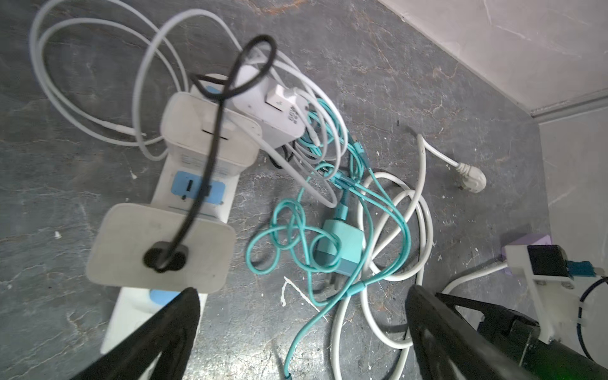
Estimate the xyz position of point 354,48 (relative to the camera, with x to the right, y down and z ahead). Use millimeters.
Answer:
(67, -166, 287)

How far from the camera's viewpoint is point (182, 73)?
182 millimetres

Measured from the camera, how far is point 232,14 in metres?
0.211

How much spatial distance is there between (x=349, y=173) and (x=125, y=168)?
212 millimetres

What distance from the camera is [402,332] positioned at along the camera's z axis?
0.271 metres

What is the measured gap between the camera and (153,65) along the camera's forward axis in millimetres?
175

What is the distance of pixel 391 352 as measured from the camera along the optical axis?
10.21 inches

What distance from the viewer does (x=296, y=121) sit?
0.143m

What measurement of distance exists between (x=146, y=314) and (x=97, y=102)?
14.4cm

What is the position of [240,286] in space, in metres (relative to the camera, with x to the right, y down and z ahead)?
(-0.056, 0.088, 0.187)

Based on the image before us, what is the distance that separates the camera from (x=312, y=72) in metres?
0.250

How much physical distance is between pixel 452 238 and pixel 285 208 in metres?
0.298

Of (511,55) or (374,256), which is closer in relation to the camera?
(374,256)

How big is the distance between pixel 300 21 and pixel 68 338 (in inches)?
12.86

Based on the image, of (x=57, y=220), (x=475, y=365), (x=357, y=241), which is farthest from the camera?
(x=357, y=241)

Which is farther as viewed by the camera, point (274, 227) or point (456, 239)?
point (456, 239)

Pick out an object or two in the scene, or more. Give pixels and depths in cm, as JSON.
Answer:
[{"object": "power strip", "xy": [179, 187], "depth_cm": 14.9}]

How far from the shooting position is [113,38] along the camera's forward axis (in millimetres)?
164
